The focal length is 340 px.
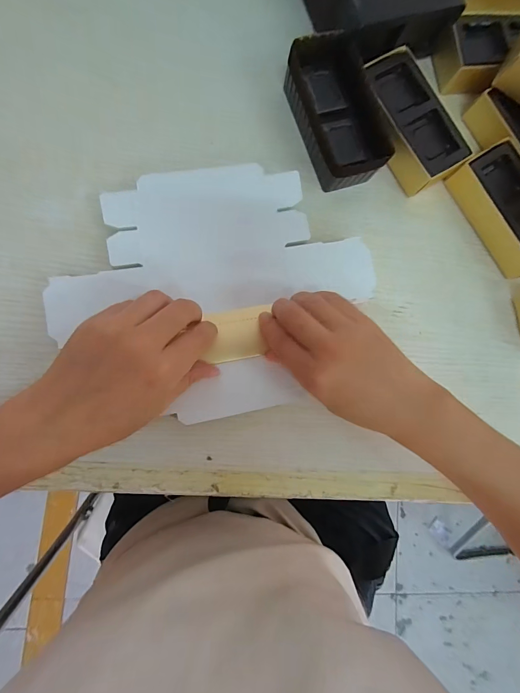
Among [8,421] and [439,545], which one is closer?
[8,421]

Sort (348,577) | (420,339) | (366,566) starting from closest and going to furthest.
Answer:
1. (420,339)
2. (348,577)
3. (366,566)

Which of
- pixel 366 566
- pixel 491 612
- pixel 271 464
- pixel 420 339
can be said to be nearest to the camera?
pixel 271 464

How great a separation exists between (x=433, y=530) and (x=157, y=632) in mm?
1082

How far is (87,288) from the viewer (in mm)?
249

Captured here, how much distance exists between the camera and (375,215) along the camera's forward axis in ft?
1.046

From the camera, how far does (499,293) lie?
33.1 centimetres

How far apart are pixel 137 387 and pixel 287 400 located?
0.125 m

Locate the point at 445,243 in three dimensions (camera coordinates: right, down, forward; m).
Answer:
(0.177, -0.098, 0.328)

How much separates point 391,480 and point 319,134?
0.962ft

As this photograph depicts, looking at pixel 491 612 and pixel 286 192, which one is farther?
pixel 491 612

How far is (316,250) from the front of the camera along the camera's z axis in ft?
0.938

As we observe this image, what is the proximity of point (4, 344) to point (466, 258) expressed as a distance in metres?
0.402

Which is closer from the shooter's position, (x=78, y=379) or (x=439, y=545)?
(x=78, y=379)

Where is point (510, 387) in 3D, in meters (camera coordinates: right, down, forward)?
(0.233, 0.038, 0.320)

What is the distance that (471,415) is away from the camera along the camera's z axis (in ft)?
0.761

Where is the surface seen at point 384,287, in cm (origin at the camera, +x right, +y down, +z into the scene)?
(11.2, -5.3, 31.0)

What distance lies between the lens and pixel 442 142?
31.1 centimetres

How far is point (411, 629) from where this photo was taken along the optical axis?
3.258 ft

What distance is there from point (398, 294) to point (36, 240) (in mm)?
307

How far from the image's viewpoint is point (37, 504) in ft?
3.127

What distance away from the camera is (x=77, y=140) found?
0.283 m

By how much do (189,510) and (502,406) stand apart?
1.102ft
